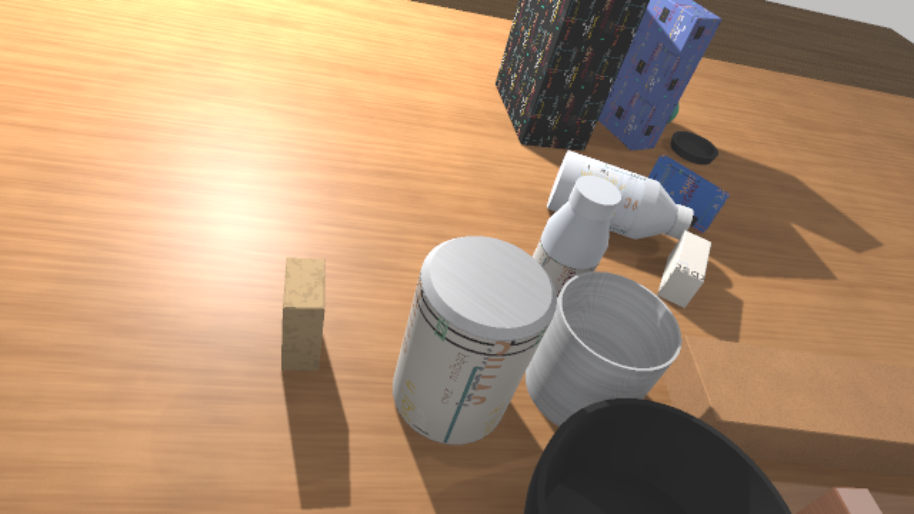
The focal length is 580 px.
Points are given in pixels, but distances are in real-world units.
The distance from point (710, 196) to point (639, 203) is 99 mm.
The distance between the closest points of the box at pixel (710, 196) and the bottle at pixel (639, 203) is 37 mm.
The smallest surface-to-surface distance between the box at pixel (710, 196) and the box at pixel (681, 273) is 62 mm.
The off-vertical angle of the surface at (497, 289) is 90°.
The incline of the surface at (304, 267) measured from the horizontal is 0°.
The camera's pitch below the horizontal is 42°.
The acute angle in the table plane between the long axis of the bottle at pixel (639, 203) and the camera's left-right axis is 16°.
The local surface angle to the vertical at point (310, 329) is 0°.
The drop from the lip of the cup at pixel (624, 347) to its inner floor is 72 mm.
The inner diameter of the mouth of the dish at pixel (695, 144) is 49 mm.
